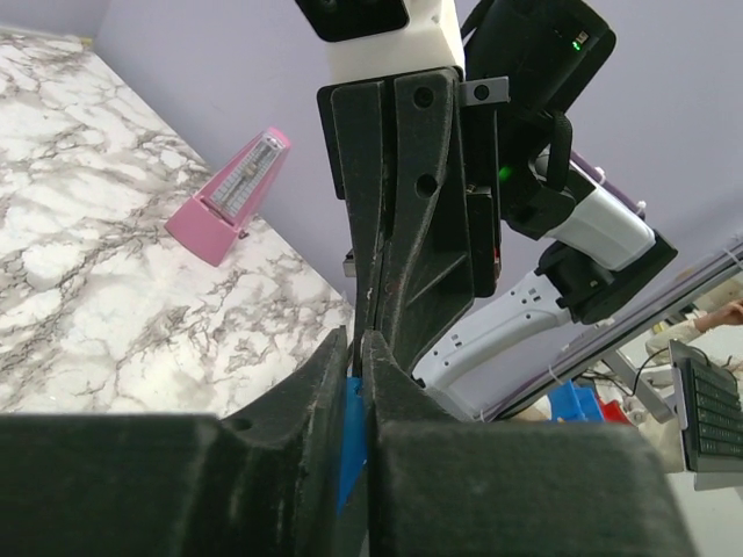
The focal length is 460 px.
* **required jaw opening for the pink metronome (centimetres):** 7.1
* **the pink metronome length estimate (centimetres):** 20.7
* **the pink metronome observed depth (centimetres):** 63.1
